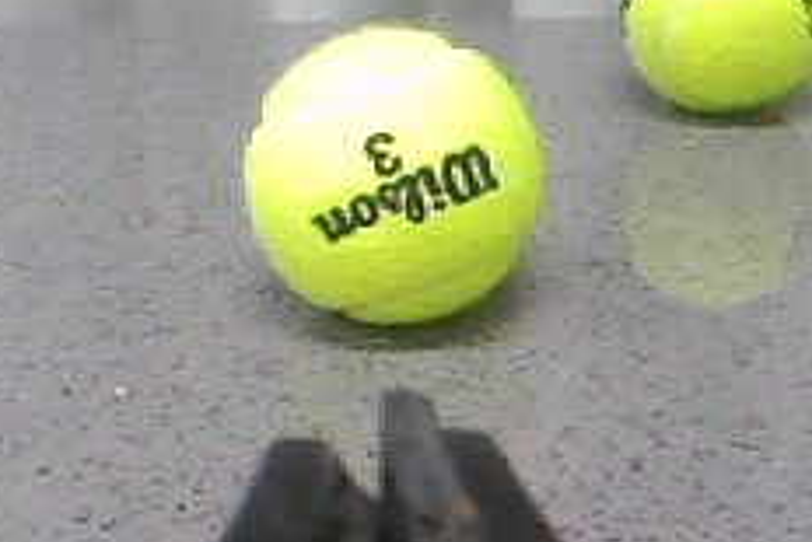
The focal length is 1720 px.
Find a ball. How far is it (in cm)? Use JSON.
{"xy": [393, 145], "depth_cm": 36.0}
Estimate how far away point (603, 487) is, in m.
0.321
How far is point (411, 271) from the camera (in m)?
0.364
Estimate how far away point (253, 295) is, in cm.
40.7
